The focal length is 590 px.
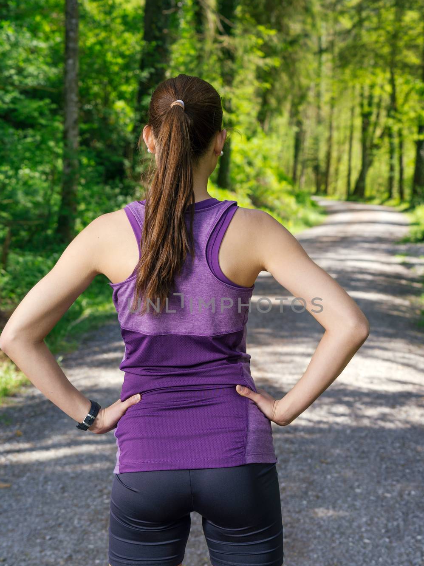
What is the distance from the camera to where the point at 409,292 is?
11300 millimetres

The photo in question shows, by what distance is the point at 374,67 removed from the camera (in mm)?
25884

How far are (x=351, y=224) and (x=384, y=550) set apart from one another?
21.5 metres

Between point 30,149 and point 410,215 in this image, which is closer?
point 30,149

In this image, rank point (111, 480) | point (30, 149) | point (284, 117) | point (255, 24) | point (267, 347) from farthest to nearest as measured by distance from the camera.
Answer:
point (284, 117) > point (255, 24) > point (30, 149) > point (267, 347) > point (111, 480)

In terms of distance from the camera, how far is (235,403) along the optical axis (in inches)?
63.3

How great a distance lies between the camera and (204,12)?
14623mm

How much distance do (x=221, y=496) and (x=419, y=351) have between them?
676cm

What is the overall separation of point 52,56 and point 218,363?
562 inches

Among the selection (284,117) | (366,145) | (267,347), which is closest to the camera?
(267,347)

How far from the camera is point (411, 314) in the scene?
31.8 ft

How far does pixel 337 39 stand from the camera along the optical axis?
66.6 ft

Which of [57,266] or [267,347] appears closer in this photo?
[57,266]

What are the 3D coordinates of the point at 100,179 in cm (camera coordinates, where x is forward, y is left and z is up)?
(1284, 241, 222)

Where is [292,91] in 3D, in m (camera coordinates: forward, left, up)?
(19.82, -2.67, 6.37)

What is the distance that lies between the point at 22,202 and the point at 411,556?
8.87 metres

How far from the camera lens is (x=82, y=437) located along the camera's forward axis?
5.20 m

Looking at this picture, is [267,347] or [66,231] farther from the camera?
[66,231]

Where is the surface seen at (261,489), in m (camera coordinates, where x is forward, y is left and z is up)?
(1.58, -0.13, -0.56)

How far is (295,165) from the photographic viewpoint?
3617 centimetres

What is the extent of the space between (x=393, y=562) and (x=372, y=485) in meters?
0.96

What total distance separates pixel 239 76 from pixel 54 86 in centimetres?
505

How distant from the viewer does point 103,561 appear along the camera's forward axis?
340 centimetres
